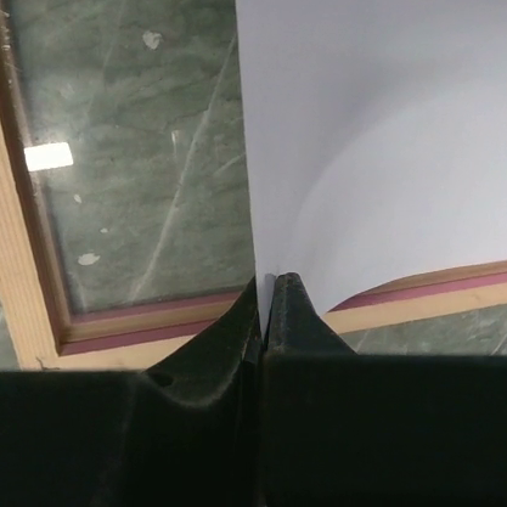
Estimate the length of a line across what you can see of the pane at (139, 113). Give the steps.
Real span ~ 7.7 cm
Endpoints: (27, 121), (240, 106)
Span in the image = sqrt((240 - 27)**2 + (121 - 106)**2) = 214 px
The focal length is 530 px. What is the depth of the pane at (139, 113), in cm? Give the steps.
Depth = focal length * real span / span in the image = 530 * 7.7 / 214 = 19.1 cm
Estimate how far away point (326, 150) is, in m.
0.219
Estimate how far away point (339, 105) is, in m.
0.212
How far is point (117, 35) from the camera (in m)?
0.183
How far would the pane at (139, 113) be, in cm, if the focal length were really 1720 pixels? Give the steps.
Depth = focal length * real span / span in the image = 1720 * 7.7 / 214 = 61.9 cm
